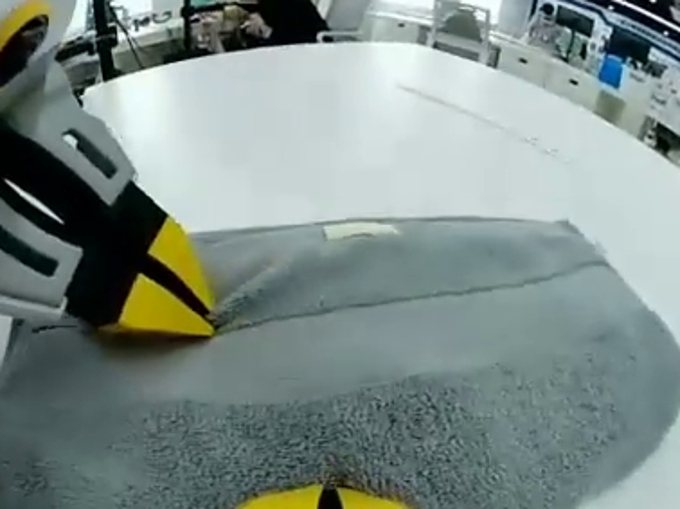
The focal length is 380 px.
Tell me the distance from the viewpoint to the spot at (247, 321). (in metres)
0.157m.
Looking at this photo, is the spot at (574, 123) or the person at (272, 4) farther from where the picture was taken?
The person at (272, 4).
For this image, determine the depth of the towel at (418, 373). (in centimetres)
14.1cm.
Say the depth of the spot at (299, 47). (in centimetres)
85.5cm.
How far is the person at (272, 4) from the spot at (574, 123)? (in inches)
69.6in.
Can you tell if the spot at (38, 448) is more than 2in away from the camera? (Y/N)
Y.
